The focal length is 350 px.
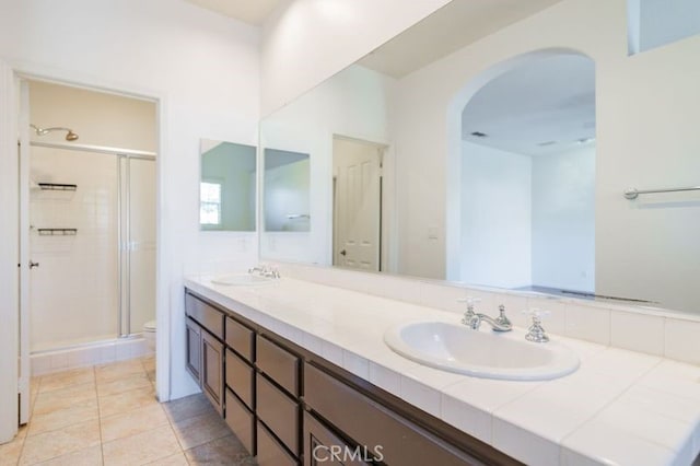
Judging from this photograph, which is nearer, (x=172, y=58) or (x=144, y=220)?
(x=172, y=58)

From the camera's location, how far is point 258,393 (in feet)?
4.68

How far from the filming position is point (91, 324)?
339 cm

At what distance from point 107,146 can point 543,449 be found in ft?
13.3

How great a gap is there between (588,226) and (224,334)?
159 cm

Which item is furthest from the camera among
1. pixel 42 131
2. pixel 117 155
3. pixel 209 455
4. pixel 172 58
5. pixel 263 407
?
pixel 117 155

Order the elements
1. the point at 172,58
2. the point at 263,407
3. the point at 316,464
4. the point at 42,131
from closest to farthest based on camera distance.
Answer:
the point at 316,464, the point at 263,407, the point at 172,58, the point at 42,131

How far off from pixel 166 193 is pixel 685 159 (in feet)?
8.20

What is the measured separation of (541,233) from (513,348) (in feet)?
1.53

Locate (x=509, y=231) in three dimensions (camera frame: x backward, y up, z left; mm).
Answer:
(-1388, 6, -623)

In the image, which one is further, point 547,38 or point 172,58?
point 172,58

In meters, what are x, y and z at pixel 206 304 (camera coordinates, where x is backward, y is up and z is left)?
(-1.98, -0.40, 0.81)

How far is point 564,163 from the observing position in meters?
1.16

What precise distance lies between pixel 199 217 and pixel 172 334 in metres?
0.81

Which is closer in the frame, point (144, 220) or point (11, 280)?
point (11, 280)

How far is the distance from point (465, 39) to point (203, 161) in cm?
184

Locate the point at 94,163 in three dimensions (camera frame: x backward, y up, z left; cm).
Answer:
(-338, 66, 243)

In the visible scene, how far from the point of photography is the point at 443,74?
5.00 ft

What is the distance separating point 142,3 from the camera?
7.30ft

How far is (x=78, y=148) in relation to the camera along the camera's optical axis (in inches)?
127

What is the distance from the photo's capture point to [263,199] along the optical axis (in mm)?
2730

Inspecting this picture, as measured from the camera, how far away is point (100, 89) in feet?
7.03

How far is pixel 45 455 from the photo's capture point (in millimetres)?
1754
